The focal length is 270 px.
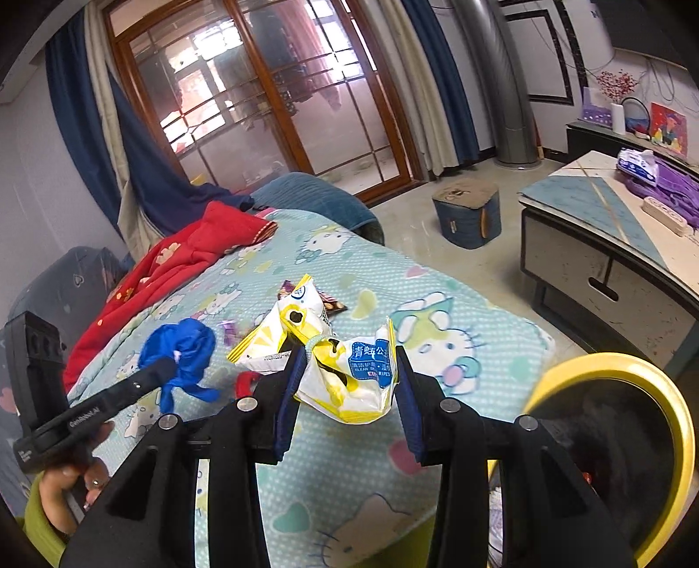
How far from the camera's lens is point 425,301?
10.32 inches

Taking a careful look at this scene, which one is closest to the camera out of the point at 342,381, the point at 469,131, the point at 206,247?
the point at 342,381

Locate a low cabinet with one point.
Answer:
[615,260]

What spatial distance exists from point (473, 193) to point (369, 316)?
1.097 meters

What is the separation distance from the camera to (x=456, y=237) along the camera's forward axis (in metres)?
1.214

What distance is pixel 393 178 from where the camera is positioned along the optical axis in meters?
2.049

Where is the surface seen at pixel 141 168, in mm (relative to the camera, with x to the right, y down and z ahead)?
(-1159, -651, 1073)

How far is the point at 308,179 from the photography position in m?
1.231

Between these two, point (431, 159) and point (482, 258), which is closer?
point (482, 258)

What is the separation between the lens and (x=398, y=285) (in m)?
0.298

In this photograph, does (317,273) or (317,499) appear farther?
(317,273)

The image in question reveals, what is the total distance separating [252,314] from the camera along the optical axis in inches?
13.99

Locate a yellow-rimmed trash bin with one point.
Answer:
(615, 437)

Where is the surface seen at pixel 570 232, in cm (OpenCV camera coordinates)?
(55.3, -13.0, 49.9)

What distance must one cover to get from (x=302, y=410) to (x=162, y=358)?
0.414 feet

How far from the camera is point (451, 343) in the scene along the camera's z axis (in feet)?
0.689

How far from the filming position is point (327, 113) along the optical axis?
165.9cm

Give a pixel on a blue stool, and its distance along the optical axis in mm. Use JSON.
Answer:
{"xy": [467, 212], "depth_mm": 1077}

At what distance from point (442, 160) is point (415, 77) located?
667 millimetres

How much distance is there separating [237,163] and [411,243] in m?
1.262
